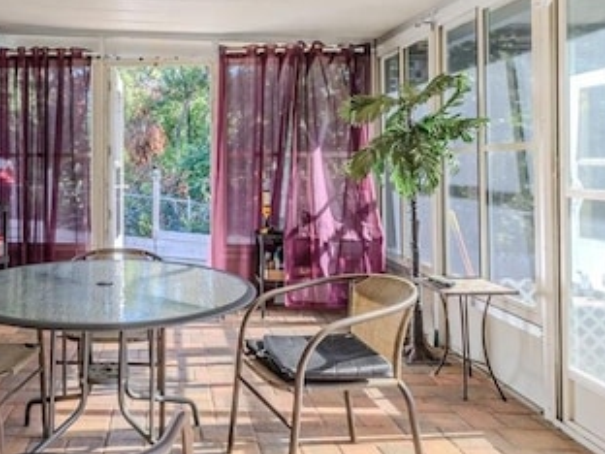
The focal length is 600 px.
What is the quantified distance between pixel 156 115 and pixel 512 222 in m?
3.19

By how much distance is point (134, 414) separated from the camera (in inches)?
113

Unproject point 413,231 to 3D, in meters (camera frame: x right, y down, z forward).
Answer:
(0.67, 0.03, 4.03)

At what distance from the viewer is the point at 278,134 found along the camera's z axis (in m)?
5.12

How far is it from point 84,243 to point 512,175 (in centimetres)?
321

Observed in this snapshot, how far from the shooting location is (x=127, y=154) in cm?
518

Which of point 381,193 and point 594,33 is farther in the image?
point 381,193

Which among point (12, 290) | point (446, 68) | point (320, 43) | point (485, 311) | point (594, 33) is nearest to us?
point (12, 290)

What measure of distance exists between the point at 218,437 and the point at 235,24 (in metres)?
3.26

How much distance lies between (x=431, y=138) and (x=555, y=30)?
2.82ft

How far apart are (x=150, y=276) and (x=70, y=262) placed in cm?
53

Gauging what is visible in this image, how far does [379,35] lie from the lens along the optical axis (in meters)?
5.21

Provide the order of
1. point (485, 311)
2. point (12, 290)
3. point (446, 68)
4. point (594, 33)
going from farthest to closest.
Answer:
point (446, 68), point (485, 311), point (594, 33), point (12, 290)

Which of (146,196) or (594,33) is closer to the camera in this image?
(594,33)

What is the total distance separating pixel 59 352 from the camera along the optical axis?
12.0 feet

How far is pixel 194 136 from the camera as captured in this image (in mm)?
5479

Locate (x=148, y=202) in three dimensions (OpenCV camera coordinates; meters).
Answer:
(-1.47, -0.23, 5.50)

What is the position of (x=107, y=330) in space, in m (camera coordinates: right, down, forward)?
(-0.54, 0.29, 1.60)

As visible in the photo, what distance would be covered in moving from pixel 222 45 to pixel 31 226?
2.22 meters

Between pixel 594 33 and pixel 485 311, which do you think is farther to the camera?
pixel 485 311

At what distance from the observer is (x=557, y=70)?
123 inches

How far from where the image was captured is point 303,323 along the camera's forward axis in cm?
483

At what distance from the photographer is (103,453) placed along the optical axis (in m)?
2.40
